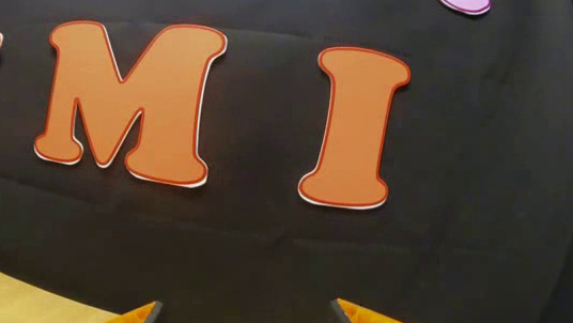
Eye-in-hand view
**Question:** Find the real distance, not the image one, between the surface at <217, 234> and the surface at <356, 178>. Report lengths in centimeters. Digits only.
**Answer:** 25.7

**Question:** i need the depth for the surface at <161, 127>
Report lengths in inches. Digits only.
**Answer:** 20.8

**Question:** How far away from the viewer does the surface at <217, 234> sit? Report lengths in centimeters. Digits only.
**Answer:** 56.4

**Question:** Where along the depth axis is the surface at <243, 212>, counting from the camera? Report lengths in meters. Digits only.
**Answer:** 0.559

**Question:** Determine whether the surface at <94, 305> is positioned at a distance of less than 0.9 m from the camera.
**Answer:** Yes.

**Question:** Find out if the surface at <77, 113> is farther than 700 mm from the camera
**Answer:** No.

